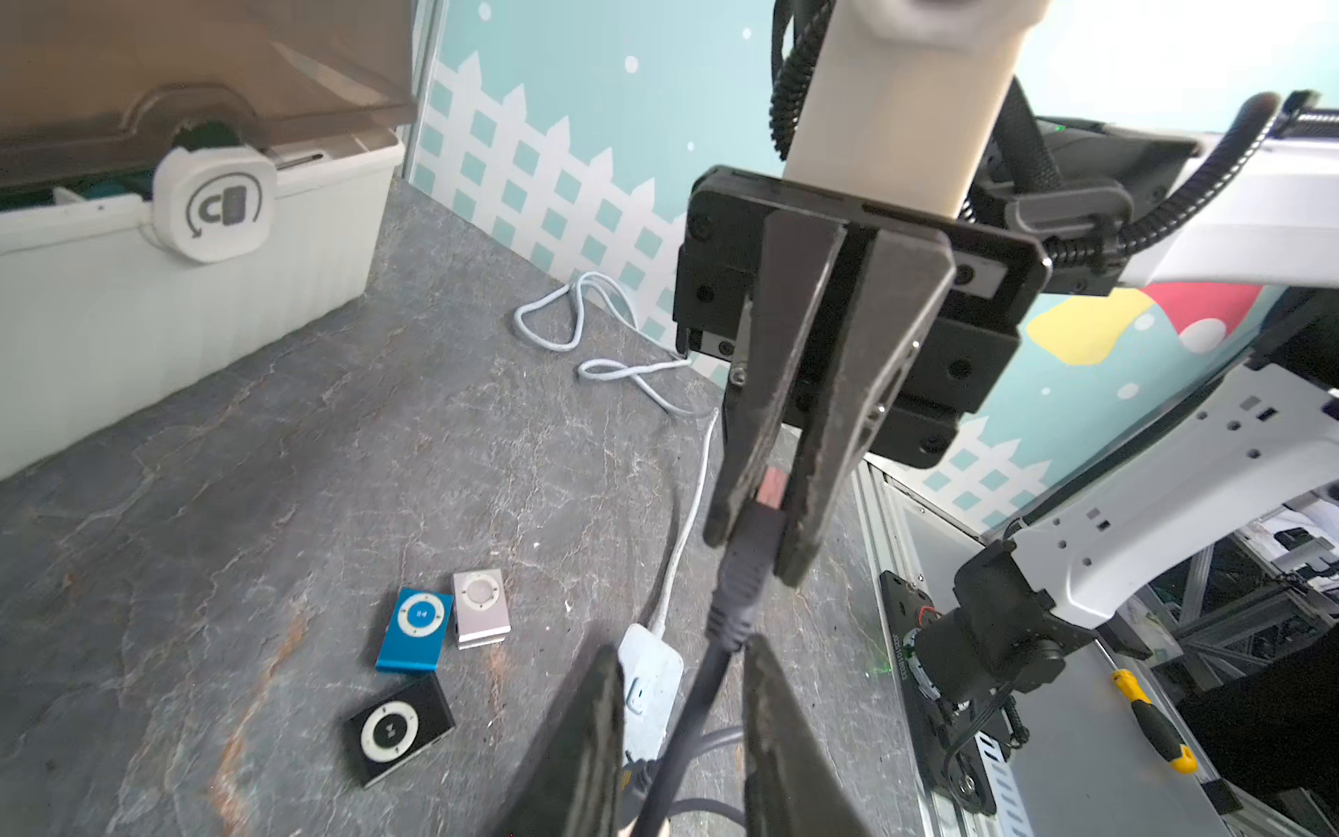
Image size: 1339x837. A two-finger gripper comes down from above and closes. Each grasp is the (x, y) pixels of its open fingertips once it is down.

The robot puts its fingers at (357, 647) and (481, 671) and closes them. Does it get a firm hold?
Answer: Yes

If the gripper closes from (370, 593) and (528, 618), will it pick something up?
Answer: Yes

